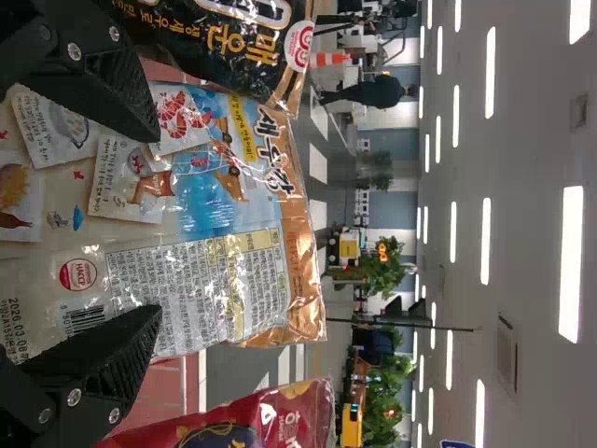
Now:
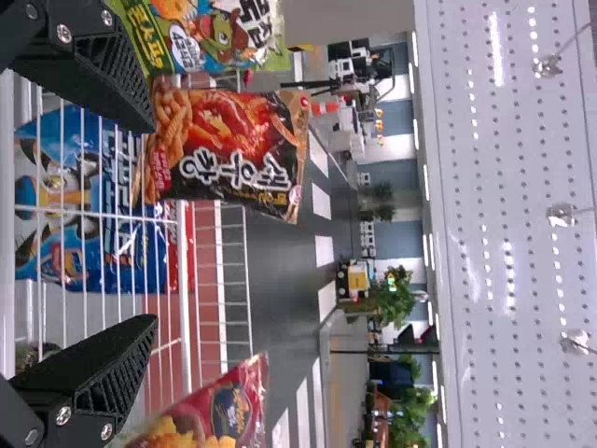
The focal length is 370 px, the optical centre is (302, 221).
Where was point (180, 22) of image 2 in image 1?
out of view
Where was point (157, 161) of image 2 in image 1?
out of view
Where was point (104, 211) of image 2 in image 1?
out of view
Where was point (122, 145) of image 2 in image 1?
out of view
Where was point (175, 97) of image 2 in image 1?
out of view
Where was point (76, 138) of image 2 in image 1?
out of view
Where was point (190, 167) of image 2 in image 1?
out of view
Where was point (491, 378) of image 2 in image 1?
out of view
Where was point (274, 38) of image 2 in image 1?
out of view
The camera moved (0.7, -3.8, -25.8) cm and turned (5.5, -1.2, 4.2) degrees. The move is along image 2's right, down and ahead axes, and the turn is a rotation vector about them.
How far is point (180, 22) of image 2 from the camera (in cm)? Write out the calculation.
Match in image 1: out of view, so can't triangulate
Depth ~ 42.1 cm
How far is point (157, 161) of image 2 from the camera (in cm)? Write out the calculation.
Match in image 1: out of view, so can't triangulate
Depth ~ 44.5 cm
